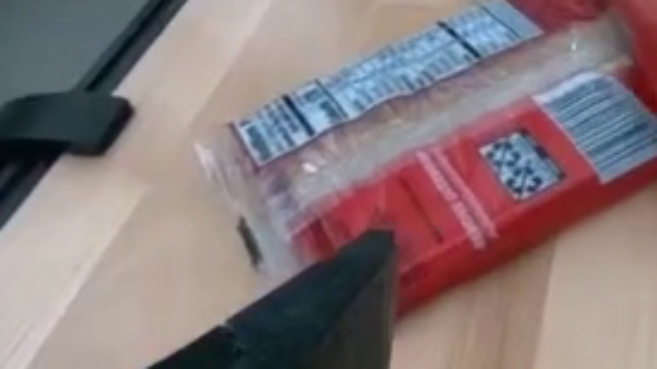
From the lens, the spot at (x=651, y=84) is about 214 millimetres away.
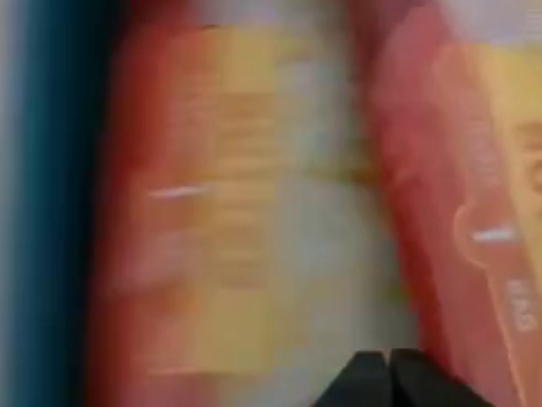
From the lens, the spot at (x=495, y=34) is about 120 millimetres away.
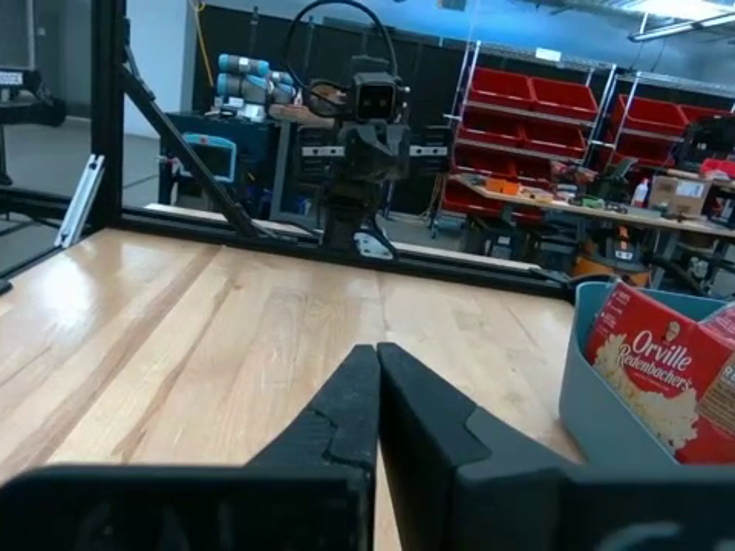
From the lens, the spot at (x=469, y=407) is about 75 millimetres away.
